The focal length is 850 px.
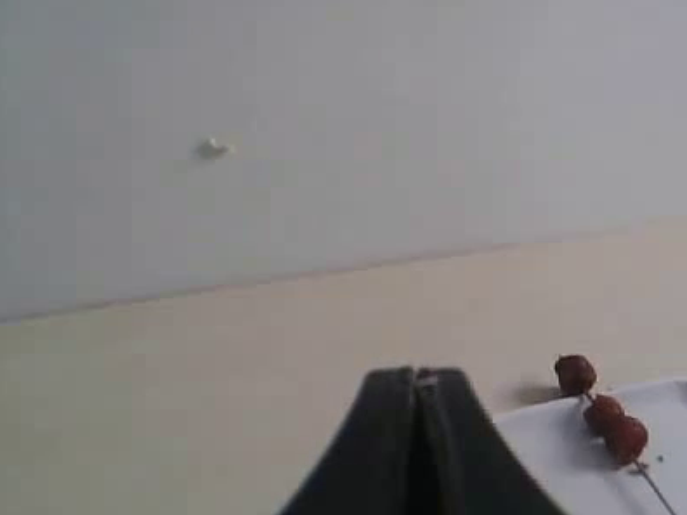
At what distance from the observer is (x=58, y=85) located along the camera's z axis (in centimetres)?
58.2

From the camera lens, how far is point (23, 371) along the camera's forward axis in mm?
618

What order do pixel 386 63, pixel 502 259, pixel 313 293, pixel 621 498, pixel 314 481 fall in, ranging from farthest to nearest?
pixel 502 259, pixel 313 293, pixel 386 63, pixel 621 498, pixel 314 481

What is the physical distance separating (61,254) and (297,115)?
7.95 inches

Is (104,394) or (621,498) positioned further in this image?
(104,394)

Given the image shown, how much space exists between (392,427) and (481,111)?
0.617m

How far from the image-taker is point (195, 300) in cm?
69.3

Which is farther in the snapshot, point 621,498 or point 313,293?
point 313,293

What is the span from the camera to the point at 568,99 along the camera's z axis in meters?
0.707

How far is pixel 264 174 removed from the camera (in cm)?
66.5

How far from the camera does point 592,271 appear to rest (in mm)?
741

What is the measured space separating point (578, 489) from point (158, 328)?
32.6 centimetres

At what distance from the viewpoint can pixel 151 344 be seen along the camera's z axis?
0.647 m

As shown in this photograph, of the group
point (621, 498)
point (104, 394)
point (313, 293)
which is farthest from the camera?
point (313, 293)

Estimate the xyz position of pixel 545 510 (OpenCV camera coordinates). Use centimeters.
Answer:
(1.9, 2.4, 8.2)

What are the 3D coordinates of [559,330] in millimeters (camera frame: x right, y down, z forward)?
(170, 57, 665)

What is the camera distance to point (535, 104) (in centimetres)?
70.1

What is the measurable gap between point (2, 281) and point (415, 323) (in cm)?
30.7

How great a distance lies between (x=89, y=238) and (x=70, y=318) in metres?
0.066

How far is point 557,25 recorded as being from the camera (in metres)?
0.666

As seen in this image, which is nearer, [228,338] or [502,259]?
[228,338]

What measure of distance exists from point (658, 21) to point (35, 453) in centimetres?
56.8

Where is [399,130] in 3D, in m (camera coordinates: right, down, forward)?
(0.045, -0.102, 0.678)
